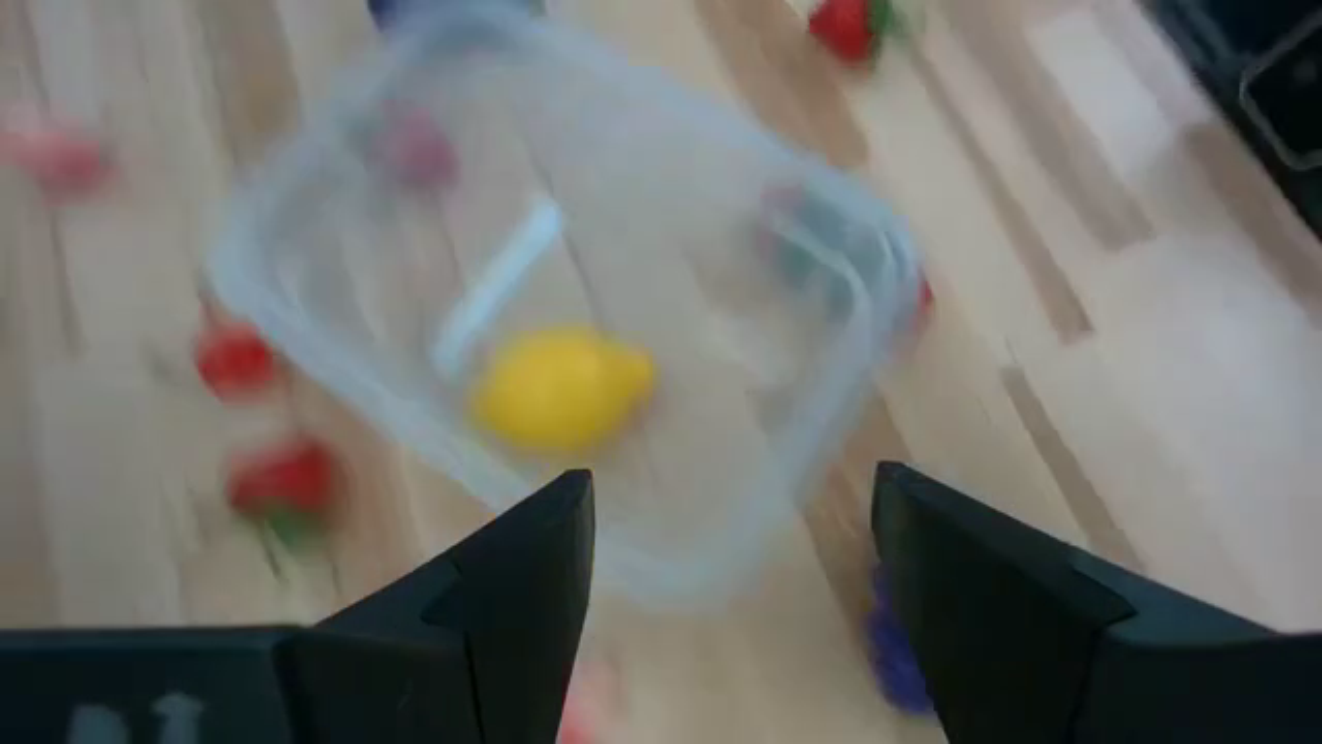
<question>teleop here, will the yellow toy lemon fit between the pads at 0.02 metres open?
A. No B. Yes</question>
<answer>A.</answer>
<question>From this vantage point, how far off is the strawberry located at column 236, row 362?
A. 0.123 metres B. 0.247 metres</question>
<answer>B.</answer>
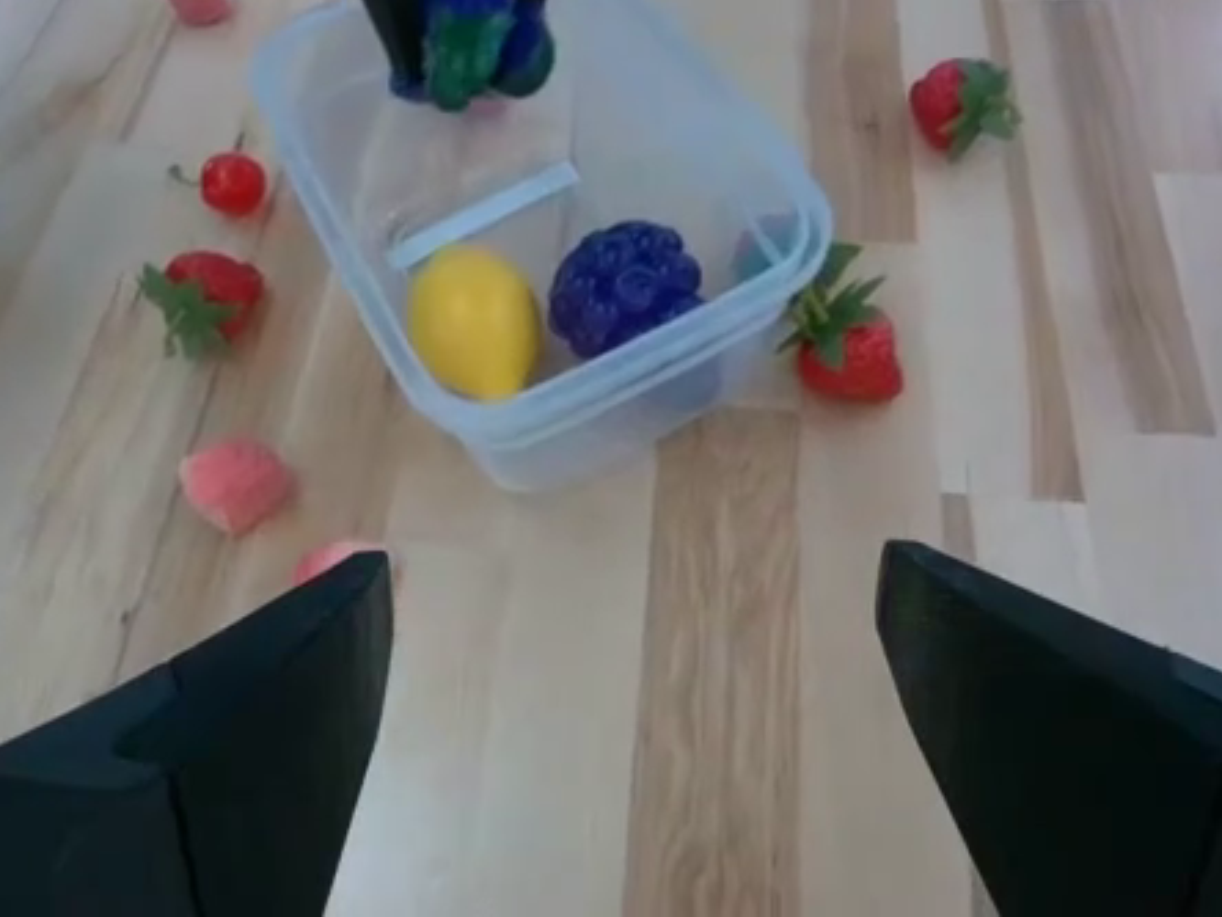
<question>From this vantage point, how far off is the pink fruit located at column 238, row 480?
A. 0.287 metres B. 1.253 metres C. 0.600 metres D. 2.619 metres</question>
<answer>A.</answer>
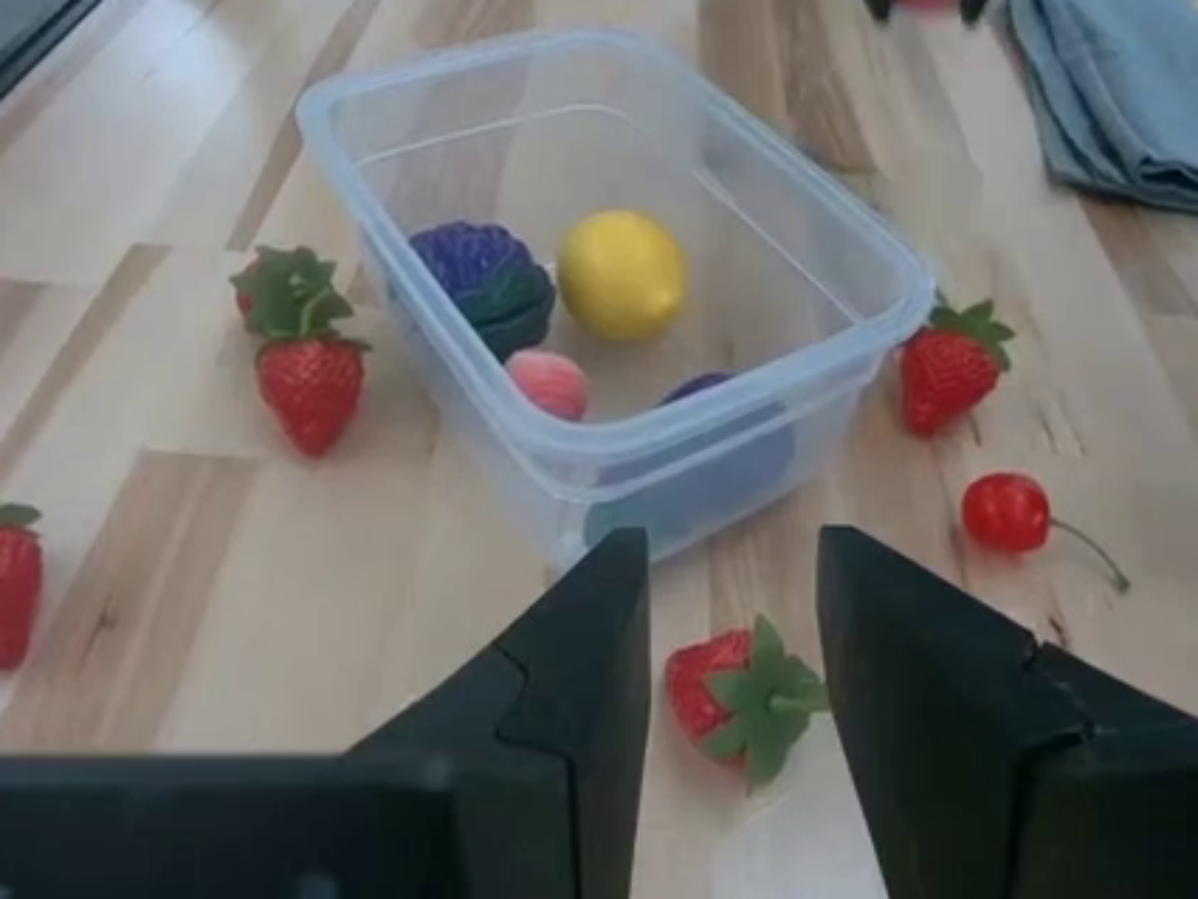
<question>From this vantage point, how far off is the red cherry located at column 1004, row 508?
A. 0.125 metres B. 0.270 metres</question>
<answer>B.</answer>
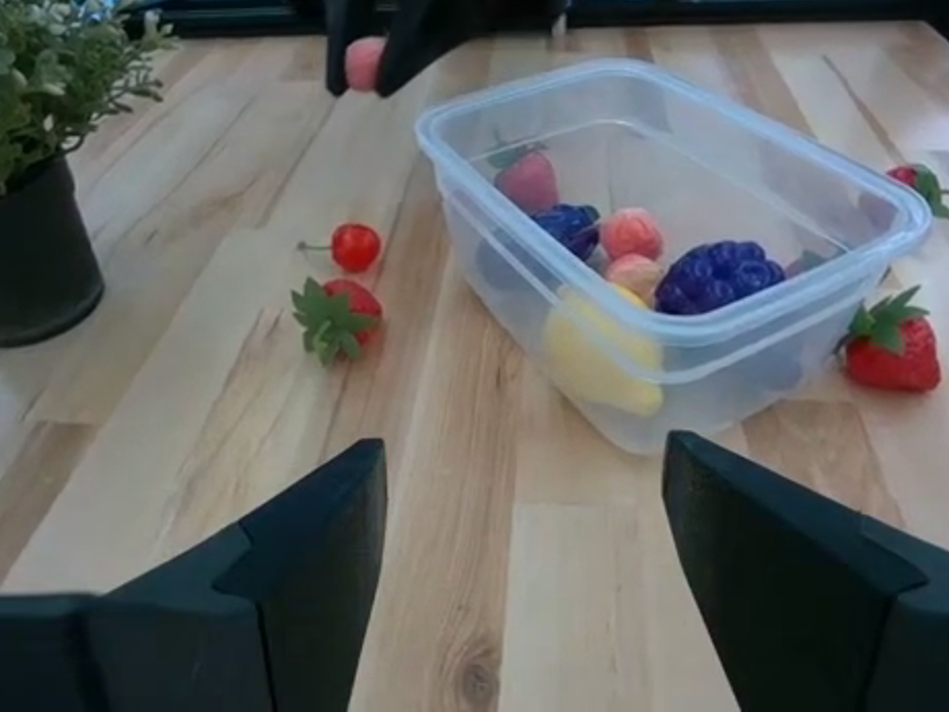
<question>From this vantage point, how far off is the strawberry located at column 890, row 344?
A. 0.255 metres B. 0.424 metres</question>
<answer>A.</answer>
